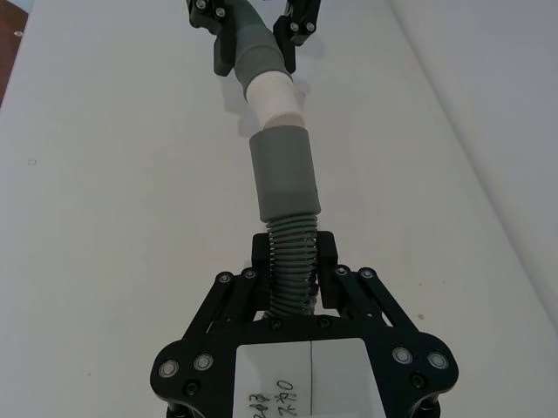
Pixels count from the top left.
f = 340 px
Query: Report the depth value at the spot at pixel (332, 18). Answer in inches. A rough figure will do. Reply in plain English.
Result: Looks like 18 inches.
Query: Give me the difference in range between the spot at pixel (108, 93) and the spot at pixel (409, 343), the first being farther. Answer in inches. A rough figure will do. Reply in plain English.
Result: Depth difference is 7 inches.
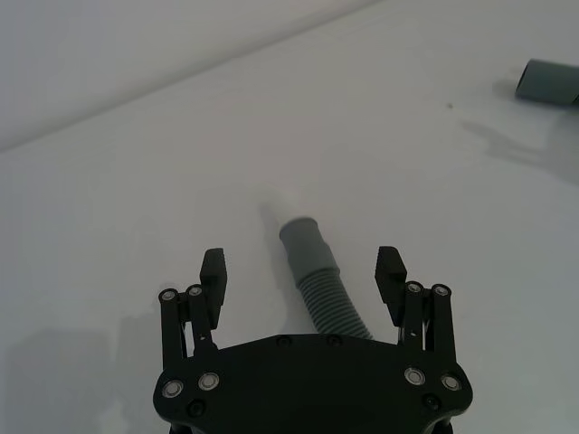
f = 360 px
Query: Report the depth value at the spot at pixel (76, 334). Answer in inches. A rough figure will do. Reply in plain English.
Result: Looks like 9 inches.
